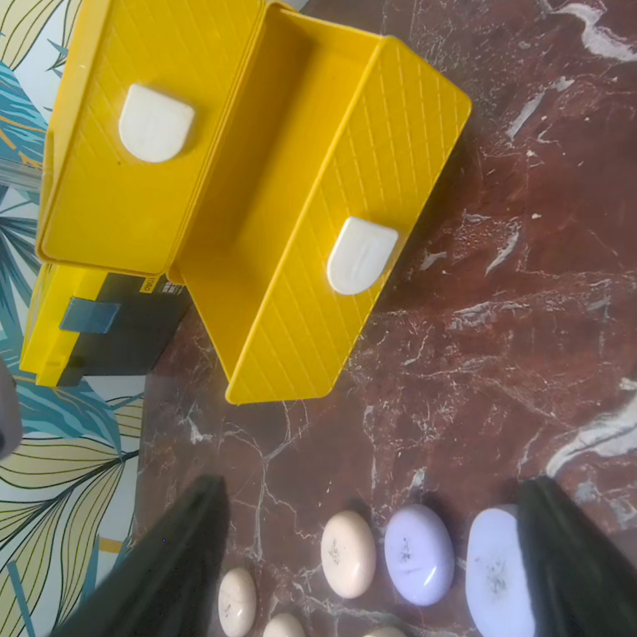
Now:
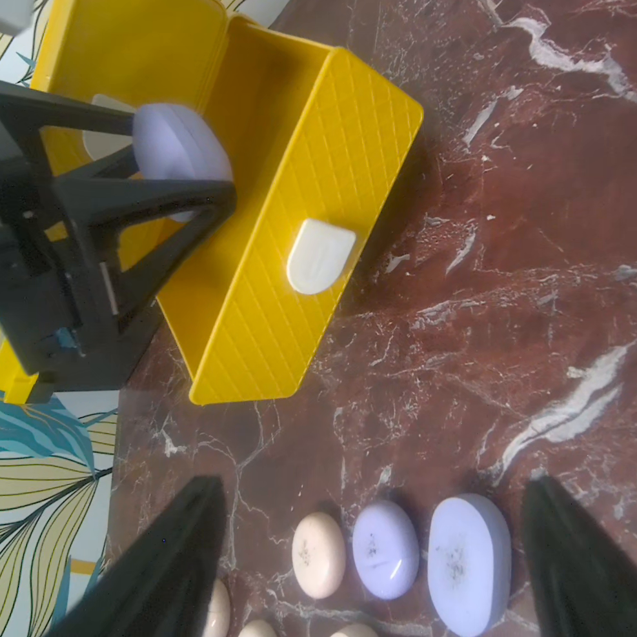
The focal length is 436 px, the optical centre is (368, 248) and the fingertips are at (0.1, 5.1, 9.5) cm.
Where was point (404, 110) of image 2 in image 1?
[452, 102]
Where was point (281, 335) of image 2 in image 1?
[318, 336]
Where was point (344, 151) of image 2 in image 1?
[390, 147]
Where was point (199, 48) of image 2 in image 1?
[236, 36]
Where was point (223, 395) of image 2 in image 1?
[258, 395]
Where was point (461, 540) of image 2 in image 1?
[503, 553]
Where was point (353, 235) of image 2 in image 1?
[395, 234]
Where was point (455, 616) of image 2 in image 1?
[495, 629]
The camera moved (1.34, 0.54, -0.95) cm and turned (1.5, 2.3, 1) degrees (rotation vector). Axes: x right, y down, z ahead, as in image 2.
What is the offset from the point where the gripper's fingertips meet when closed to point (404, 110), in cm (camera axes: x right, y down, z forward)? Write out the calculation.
Match in image 1: (452, 102)
Lens distortion: small
With the camera's turn undone = (452, 102) rotated by (-1.5, -2.3, -1) degrees = (431, 114)
Shift in x = 431 - 404 = 27 px
Pixels from centre = 431 - 368 = 63 px
Depth = (focal length · move right - pixels from centre · move ahead) / shift = (436 · 1.34 - 63 · (-0.95)) / 27 = (584.24 - (-59.85)) / 27 = 644.09 / 27 = 23.9 cm
Right of the camera ≈ 2.0 cm
Down from the camera ≈ -7.1 cm
Offset = (right, down, depth) - fingertips = (2.0, -7.1, 23.9) - (0.1, 5.1, 9.5) = (1.9, -12.2, 14.4) cm
Would closing now pinch that exact spot? no
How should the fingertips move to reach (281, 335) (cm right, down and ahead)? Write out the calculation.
Match in image 1: (318, 336)
Lens distortion: small
With the camera's turn undone = (318, 336) rotated by (-1.5, -2.3, -1) degrees = (302, 349)
Shift in x = 302 - 281 = 21 px
Pixels from centre = 302 - 368 = -66 px
Depth = (focal length · move right - pixels from centre · move ahead) / shift = (436 · 1.34 - (-66) · (-0.95)) / 21 = (584.24 - 62.7) / 21 = 521.54 / 21 = 24.8 cm
Right of the camera ≈ -4.9 cm
Down from the camera ≈ 4.6 cm
Offset = (right, down, depth) - fingertips = (-4.9, 4.6, 24.8) - (0.1, 5.1, 9.5) = (-5.0, -0.5, 15.3) cm
Would closing now pinch that exact spot? no
